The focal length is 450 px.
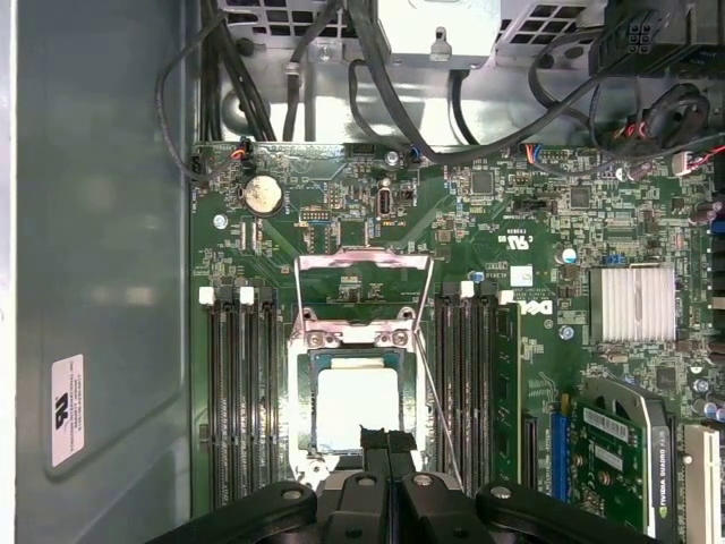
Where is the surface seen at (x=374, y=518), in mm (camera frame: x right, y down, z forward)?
(3, 51, 95)

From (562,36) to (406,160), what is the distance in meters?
0.114

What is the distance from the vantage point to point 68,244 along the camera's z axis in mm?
135

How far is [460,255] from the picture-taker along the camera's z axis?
0.843 feet

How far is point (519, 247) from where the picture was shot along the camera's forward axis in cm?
25.9

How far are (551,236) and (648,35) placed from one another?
112 mm

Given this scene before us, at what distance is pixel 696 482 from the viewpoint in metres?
0.255

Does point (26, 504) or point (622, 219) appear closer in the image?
point (26, 504)

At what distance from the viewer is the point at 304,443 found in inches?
9.78

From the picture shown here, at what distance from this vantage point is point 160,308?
212 mm

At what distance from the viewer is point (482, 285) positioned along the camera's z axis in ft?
0.785

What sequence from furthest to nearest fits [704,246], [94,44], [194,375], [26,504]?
1. [704,246]
2. [194,375]
3. [94,44]
4. [26,504]

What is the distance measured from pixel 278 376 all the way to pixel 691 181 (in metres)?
0.270

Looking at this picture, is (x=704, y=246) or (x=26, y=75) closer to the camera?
(x=26, y=75)

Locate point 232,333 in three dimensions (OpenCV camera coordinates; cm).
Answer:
(-7.0, 3.0, 24.5)

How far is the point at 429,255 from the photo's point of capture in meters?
0.254

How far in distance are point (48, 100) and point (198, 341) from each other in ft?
0.483

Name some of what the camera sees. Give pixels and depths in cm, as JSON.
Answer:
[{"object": "metal-framed socket", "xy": [305, 435], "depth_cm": 24.8}, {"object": "cpu", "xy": [352, 402], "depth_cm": 24.3}, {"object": "case wall", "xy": [103, 283], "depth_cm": 15.8}]
